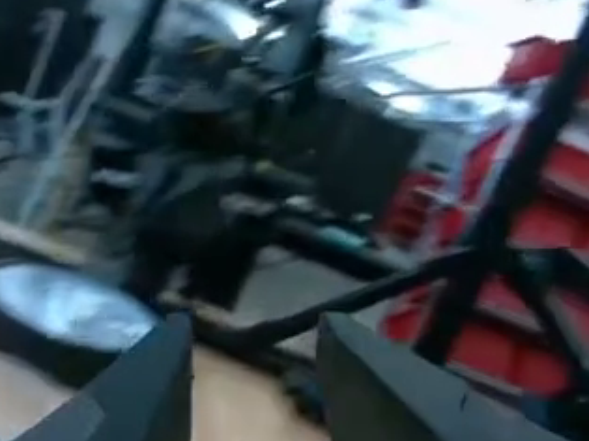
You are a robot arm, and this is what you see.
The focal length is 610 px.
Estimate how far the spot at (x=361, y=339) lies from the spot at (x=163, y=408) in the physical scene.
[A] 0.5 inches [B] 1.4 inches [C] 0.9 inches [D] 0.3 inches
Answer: B
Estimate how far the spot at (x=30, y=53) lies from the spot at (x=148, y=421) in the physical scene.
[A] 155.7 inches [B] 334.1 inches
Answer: A
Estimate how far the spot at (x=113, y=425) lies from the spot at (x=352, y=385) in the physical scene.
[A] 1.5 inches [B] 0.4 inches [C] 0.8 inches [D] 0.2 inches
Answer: A
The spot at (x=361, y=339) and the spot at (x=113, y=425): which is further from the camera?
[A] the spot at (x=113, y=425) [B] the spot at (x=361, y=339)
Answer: B
